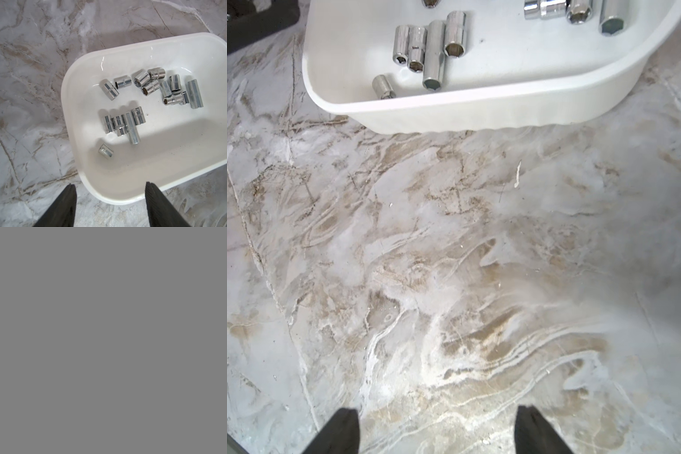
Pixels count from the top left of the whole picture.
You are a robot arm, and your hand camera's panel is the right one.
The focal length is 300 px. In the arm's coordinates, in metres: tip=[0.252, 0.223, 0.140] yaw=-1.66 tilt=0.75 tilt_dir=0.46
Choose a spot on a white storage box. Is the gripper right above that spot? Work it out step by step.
White storage box: pixel (502, 110)
Spot straight below the gripper: (517, 358)
Gap right in the picture ≈ 0.006 m (as if seen from straight overhead; perspective puts the point's pixel left of the landing spot)
Gap up in the picture ≈ 0.146 m
Picture right, in the arm's axes = (cos(yaw), sin(yaw)) = (cos(-1.66), sin(-1.66)) = (-0.089, -0.996)
Picture up, in the arm's axes = (-sin(yaw), cos(yaw)) = (0.996, -0.089)
Move = gap right × picture right + gap up × picture up = 0.006 × (-0.089, -0.996) + 0.146 × (0.996, -0.089) = (0.145, -0.019) m
New position = tip + move = (0.252, 0.223) + (0.145, -0.019) = (0.397, 0.204) m
Distance to move = √(0.145² + (-0.019)²) = 0.146 m
Lined up (within 0.02 m)? 0.146 ≥ 0.02, so no
